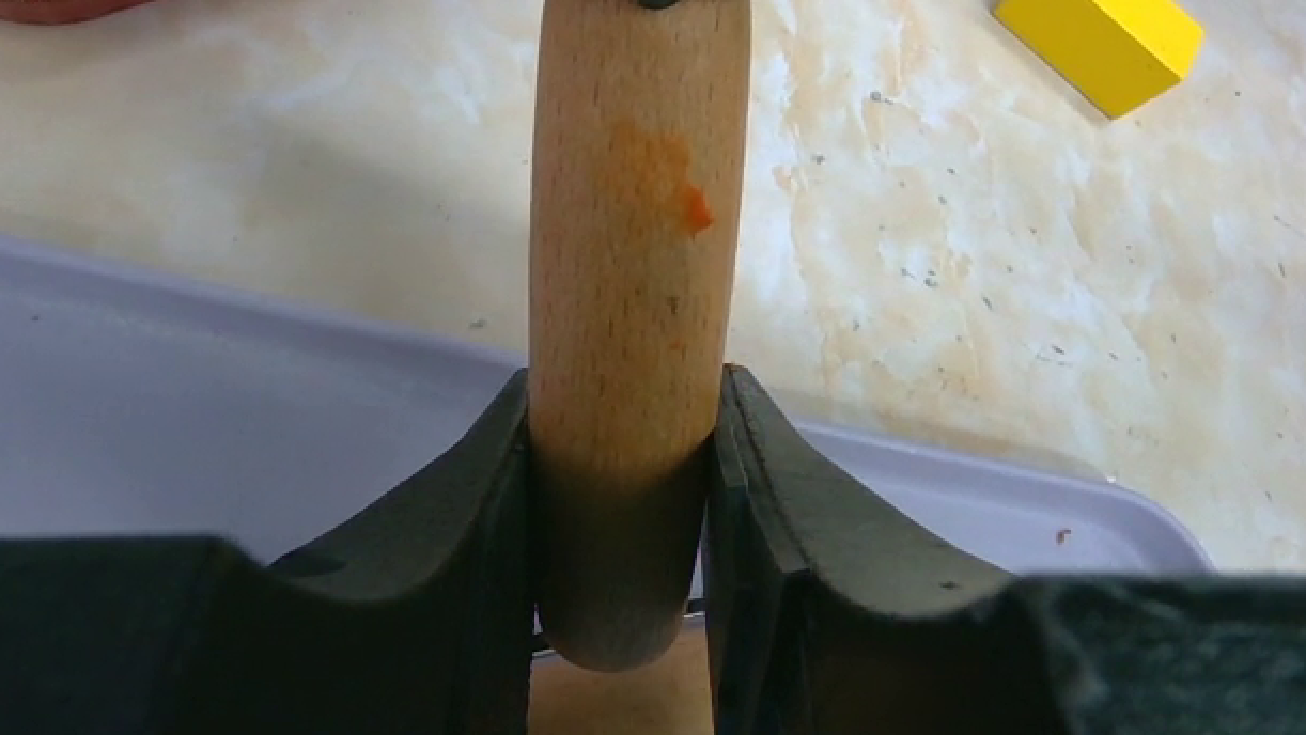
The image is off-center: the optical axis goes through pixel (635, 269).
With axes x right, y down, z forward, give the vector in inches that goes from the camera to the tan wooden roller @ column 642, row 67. [0.0, -0.8, 3.5]
